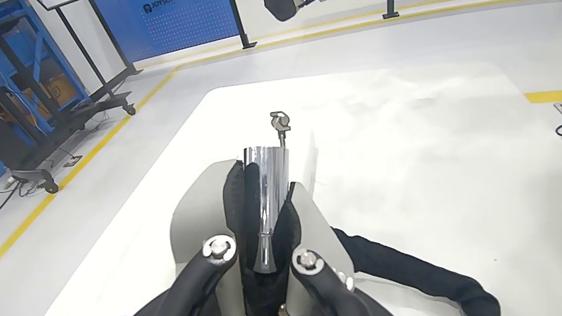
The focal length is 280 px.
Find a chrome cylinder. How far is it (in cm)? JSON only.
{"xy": [265, 165], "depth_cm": 12.7}
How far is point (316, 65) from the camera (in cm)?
218.8
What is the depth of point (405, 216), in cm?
30.9
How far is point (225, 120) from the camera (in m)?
0.56
